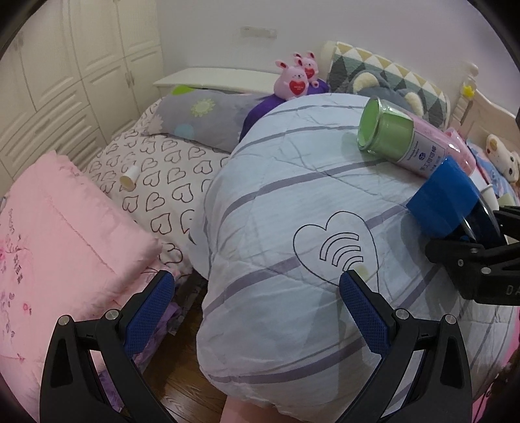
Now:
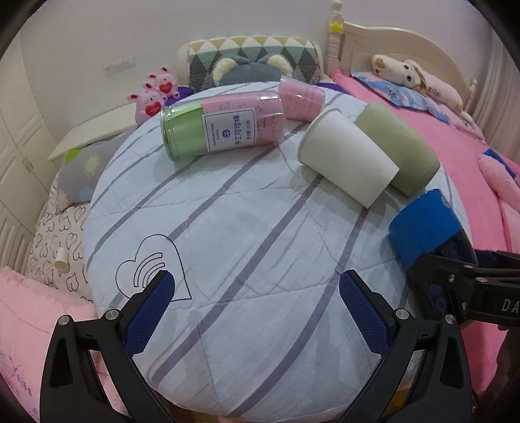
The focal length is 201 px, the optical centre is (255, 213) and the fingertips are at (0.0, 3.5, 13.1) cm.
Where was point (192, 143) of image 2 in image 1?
[391, 146]
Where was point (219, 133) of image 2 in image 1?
[418, 152]
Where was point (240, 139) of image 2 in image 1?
[426, 168]
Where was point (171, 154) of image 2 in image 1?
[371, 144]
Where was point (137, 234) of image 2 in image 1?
[328, 202]
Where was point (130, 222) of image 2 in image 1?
[318, 185]
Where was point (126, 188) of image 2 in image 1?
[309, 147]
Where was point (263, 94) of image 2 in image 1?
[451, 140]
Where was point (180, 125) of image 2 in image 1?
[391, 124]
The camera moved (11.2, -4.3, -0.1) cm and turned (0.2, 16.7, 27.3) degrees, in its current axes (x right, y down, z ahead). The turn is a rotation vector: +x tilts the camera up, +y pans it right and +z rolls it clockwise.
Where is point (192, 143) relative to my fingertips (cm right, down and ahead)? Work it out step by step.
Match in image 1: (391, 146)
Lens distortion: too large to triangulate
Depth ≈ 19.4 cm
Right of the camera ≈ -6.6 cm
Down from the camera ≈ -7.3 cm
Offset = (right, down, depth) - fingertips = (-6.6, -7.3, 19.4) - (0.0, 3.5, 13.1) = (-6.6, -10.8, 6.3) cm
Is that point where the fingertips would close? no
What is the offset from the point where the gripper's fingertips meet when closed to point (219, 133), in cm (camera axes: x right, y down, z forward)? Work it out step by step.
Match in image 1: (418, 152)
Lens distortion: too large to triangulate
Depth ≈ 19.3 cm
Right of the camera ≈ -3.7 cm
Down from the camera ≈ -8.2 cm
Offset = (right, down, depth) - fingertips = (-3.7, -8.2, 19.3) - (0.0, 3.5, 13.1) = (-3.7, -11.7, 6.2) cm
Is that point where the fingertips would close? no
